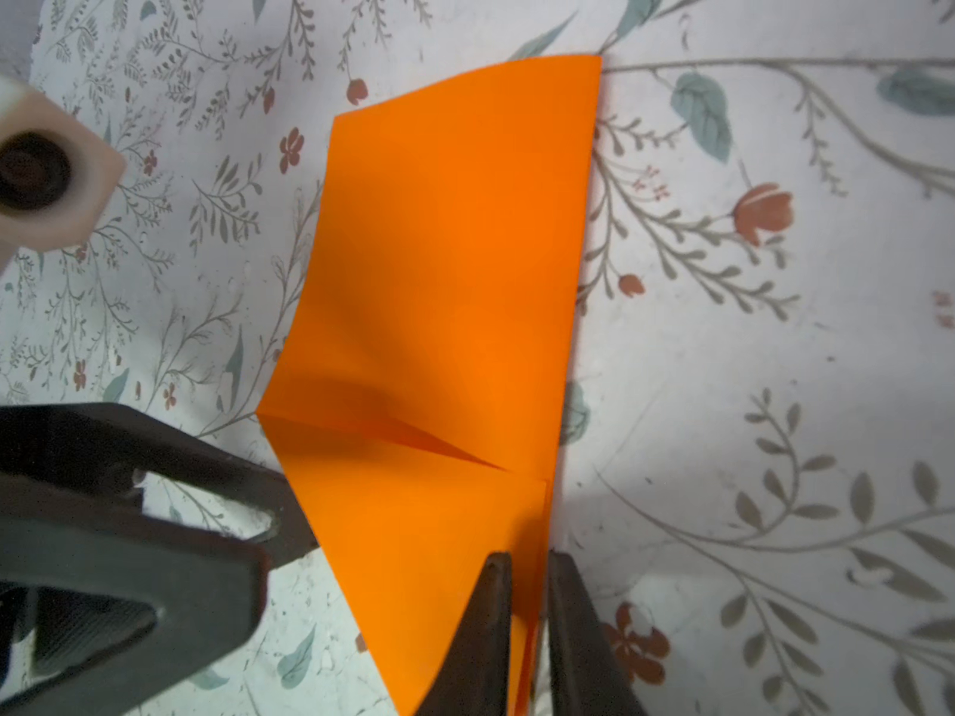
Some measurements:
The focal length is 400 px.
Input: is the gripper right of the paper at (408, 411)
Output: Yep.
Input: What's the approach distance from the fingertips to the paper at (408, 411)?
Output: Around 1.5 inches forward.
